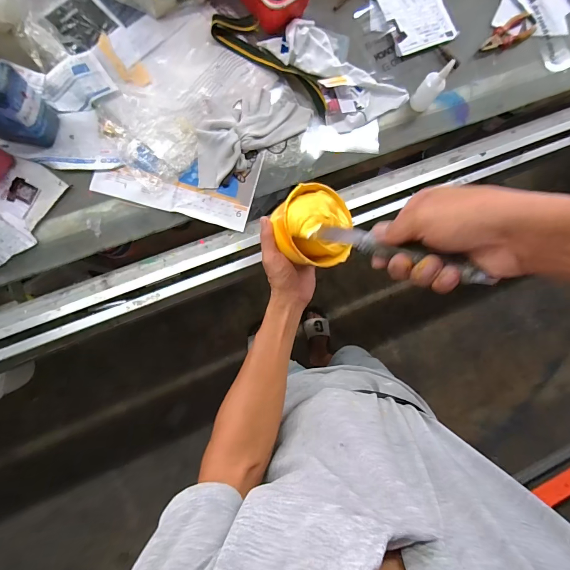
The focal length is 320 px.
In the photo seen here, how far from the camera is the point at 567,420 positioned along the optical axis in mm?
1459

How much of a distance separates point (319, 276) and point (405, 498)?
1158 millimetres

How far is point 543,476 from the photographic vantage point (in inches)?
49.63

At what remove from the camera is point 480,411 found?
156.1 cm

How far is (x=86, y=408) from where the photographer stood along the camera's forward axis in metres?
1.348

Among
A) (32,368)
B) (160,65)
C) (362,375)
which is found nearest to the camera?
(362,375)

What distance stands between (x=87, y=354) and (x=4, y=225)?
913 millimetres

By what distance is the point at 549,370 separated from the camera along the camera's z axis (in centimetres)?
147.7

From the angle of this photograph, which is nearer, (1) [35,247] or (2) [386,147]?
(1) [35,247]

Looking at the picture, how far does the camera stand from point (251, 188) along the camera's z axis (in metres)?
0.627

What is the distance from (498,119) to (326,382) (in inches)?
52.63

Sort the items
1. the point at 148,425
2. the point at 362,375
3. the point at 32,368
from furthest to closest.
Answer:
the point at 148,425, the point at 32,368, the point at 362,375

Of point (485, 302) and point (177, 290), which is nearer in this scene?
point (177, 290)

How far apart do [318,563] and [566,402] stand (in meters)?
1.847

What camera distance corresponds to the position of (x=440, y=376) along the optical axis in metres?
1.529

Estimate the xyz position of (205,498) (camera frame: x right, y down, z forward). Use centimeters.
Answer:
(-7.9, 21.3, 31.5)

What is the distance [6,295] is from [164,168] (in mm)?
379

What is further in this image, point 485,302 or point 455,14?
point 485,302

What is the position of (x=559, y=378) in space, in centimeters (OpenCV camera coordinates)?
(128.7, 44.0, 147.3)

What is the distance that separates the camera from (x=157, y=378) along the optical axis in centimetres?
145.7

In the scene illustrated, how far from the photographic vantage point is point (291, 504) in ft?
0.825

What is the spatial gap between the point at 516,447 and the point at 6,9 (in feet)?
7.442

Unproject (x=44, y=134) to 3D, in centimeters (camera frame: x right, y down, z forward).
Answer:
(-41.5, -26.0, 54.9)
